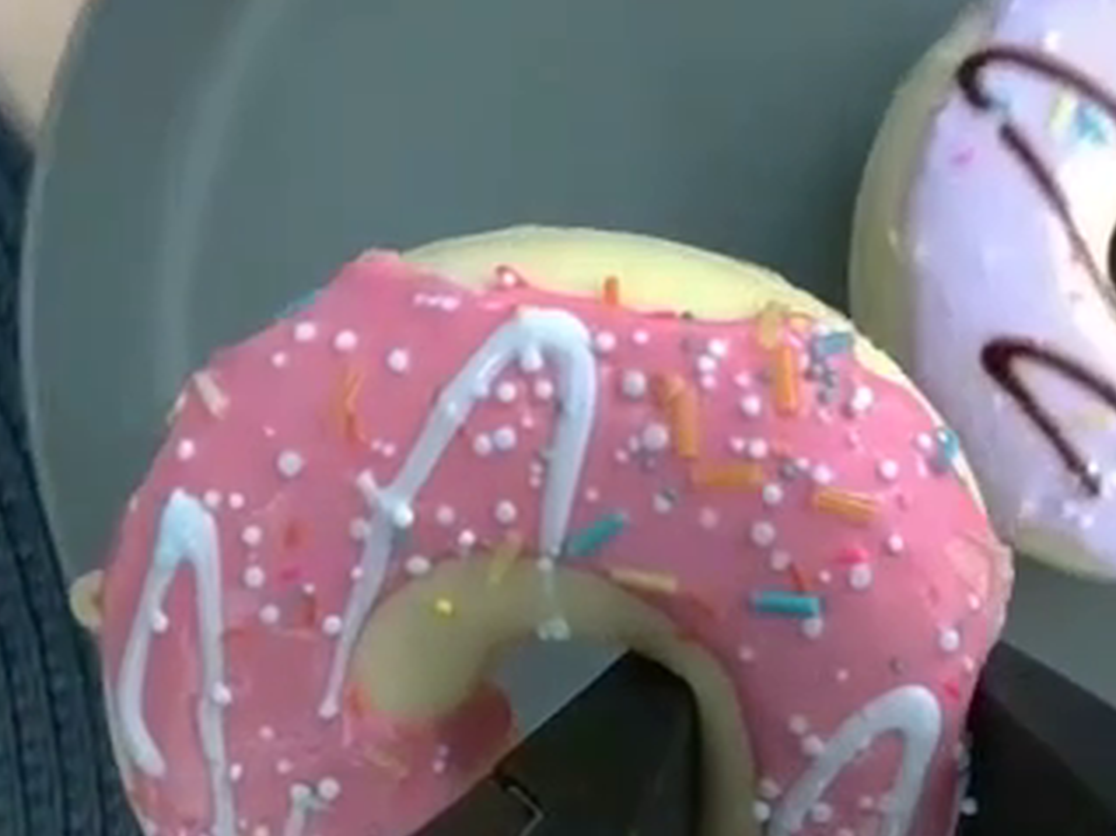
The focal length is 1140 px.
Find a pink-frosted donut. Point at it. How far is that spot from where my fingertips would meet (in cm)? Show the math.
Where the fingertips would meet: pixel (839, 690), depth ≈ 10.9 cm
Pink-frosted donut: pixel (498, 459), depth ≈ 8.4 cm
Forward = object depth - fingertip depth = 8.4 - 10.9 = -2.5 cm
Right of the fingertips ≈ -2.7 cm
Down from the fingertips ≈ -2.1 cm
Distance = √(forward² + right² + down²) = √((-2.5)² + (-2.7)² + (-2.1)²) = 4.2 cm
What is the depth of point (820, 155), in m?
0.165
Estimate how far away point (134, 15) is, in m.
0.141
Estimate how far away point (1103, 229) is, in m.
0.141
